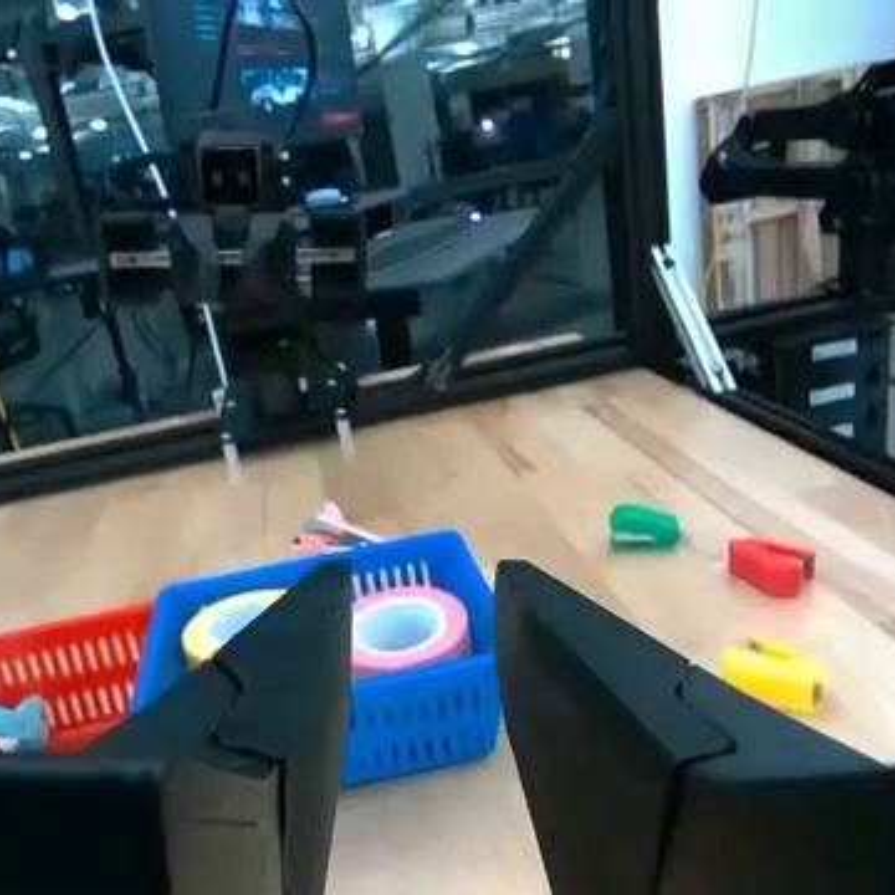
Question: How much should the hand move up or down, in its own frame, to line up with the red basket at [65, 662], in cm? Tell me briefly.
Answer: It's 17.5 cm down.

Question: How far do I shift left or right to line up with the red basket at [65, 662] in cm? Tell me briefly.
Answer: Should be 14.9 cm to the left.

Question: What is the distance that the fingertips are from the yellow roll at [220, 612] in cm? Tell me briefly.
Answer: It measures 28.8 cm.

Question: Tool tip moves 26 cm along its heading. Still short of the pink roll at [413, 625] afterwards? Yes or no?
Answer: No.

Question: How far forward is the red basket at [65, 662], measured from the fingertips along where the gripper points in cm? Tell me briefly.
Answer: The red basket at [65, 662] is 23.9 cm ahead.

